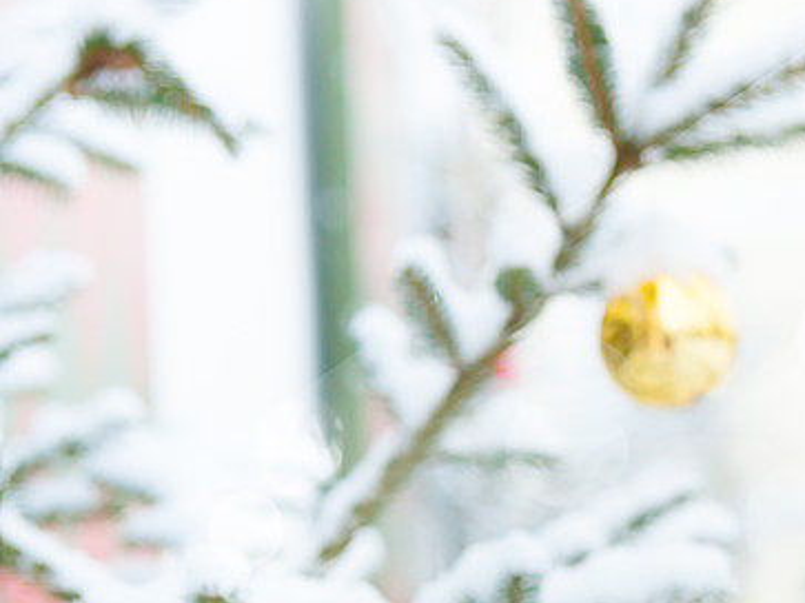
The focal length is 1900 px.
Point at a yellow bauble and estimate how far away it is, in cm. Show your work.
Location: (668, 340)
Endpoints: (610, 373), (726, 304)
Size in pixels = √((726 − 610)² + (373 − 304)²) = 135 px
Real size ≈ 6.5 cm
Depth = focal length × real size ÷ size in pixels = 1900 × 6.5 ÷ 135 = 91.5 cm
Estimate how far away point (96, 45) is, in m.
0.787
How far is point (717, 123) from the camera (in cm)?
81.7
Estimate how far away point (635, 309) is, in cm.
90.4
